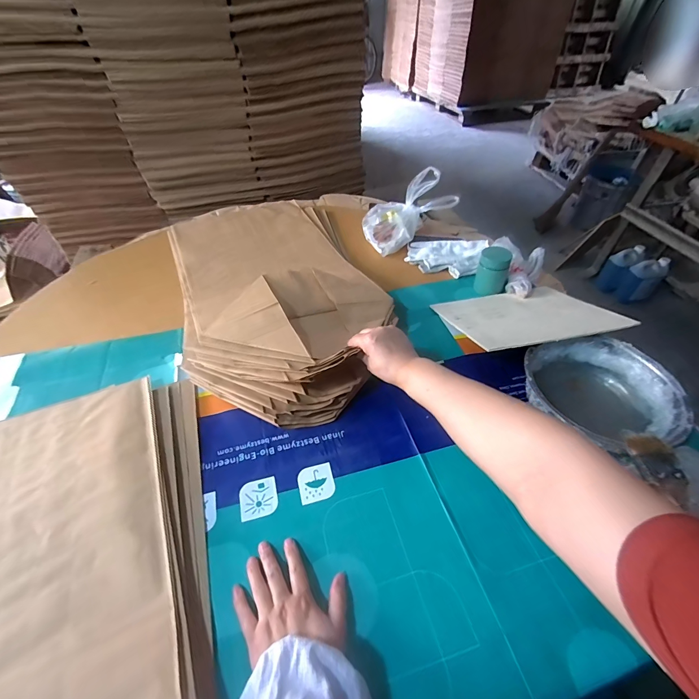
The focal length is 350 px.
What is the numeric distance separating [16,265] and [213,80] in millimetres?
921

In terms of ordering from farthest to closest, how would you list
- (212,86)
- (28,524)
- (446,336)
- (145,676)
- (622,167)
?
(622,167) → (212,86) → (446,336) → (28,524) → (145,676)

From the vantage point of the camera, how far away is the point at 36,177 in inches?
42.66

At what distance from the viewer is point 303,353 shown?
20.58 inches

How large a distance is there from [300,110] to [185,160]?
1.348 ft

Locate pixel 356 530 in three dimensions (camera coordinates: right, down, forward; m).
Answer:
(0.009, 0.236, 0.456)

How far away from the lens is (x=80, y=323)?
2.449 feet

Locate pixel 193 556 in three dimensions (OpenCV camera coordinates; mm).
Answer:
(-189, 252, 425)

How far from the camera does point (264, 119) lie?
3.679ft

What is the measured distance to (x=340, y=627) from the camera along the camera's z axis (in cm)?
36.8

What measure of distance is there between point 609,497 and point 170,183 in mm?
1383

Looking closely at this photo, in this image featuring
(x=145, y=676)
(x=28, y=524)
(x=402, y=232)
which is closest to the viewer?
(x=145, y=676)

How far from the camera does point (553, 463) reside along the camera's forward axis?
295 millimetres

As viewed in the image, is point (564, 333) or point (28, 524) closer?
point (28, 524)

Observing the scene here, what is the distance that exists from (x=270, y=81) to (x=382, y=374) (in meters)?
1.061

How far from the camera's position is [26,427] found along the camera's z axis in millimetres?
520

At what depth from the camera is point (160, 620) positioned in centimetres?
36.3

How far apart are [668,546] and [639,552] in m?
0.016

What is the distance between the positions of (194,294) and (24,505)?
455 millimetres

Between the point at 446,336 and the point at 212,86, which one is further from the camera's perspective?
the point at 212,86

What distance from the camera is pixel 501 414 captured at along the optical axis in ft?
1.139

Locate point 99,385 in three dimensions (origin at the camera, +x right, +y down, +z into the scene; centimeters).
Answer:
(-43.8, 6.4, 61.2)

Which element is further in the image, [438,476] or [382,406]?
[382,406]
